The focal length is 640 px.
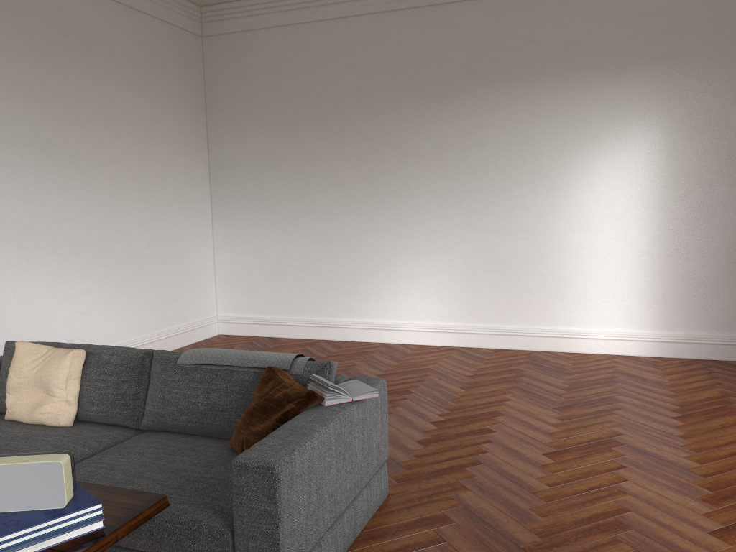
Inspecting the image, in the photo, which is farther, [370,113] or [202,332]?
[202,332]

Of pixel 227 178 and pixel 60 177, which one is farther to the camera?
pixel 227 178

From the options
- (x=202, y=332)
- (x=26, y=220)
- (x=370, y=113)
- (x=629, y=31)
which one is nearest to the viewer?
(x=26, y=220)

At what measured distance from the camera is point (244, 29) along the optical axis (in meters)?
7.46

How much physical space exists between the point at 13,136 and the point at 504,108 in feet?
15.0

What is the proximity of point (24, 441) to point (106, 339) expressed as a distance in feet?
10.3

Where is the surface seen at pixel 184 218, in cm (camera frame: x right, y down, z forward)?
(-215, -83, 745)

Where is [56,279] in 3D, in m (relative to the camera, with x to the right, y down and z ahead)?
(-2.80, -0.10, 5.72)

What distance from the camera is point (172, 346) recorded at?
7266mm

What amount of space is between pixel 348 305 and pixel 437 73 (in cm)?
275

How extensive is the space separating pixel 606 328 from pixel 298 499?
493cm

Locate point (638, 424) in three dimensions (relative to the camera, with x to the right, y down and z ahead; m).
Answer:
(1.89, 0.94, 4.45)

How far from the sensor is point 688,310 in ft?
20.5

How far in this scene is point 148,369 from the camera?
359 centimetres

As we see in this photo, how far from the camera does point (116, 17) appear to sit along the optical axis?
6354 millimetres

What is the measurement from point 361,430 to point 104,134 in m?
4.64

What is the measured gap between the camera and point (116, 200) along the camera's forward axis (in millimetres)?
6404

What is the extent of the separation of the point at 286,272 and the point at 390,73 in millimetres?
2594

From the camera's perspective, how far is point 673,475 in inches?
142

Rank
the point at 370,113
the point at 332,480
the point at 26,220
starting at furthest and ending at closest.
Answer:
the point at 370,113 > the point at 26,220 > the point at 332,480

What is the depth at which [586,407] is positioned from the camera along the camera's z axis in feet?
15.9

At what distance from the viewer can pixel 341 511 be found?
282 cm

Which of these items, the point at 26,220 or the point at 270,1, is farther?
the point at 270,1
